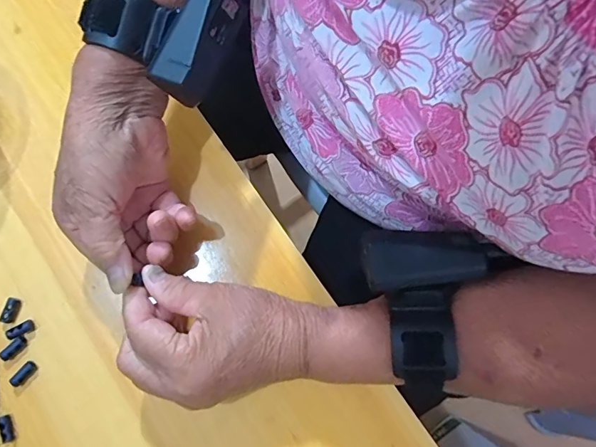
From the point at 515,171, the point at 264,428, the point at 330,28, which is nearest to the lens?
the point at 515,171

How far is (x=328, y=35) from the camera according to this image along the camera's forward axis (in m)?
0.22

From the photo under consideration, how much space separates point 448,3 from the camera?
179 mm

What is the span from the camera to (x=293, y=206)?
0.86 meters

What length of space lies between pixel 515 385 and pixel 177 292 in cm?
20.4

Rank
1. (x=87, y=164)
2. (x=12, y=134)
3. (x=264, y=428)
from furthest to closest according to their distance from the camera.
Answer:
(x=12, y=134) > (x=264, y=428) > (x=87, y=164)

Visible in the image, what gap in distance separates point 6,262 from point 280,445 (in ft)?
0.81

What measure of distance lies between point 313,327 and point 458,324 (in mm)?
84

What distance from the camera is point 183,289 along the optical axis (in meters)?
0.28

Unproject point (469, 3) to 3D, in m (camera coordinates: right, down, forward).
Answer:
(0.066, -0.085, 0.170)

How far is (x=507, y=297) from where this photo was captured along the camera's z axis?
25.0 cm

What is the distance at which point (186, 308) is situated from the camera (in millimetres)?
273

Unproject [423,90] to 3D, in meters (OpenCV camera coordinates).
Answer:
(0.058, -0.062, 0.203)

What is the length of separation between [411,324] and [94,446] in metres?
0.24

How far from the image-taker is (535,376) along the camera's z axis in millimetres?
237

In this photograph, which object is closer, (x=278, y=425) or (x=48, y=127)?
(x=278, y=425)

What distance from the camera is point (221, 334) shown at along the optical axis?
257 millimetres

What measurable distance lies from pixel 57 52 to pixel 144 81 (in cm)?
15.9

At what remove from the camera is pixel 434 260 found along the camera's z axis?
25.8cm

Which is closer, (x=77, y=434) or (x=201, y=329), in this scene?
(x=201, y=329)

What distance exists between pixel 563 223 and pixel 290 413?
0.712 ft

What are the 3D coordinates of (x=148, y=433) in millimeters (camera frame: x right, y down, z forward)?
(-107, 150, 305)

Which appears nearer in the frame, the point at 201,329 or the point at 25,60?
the point at 201,329
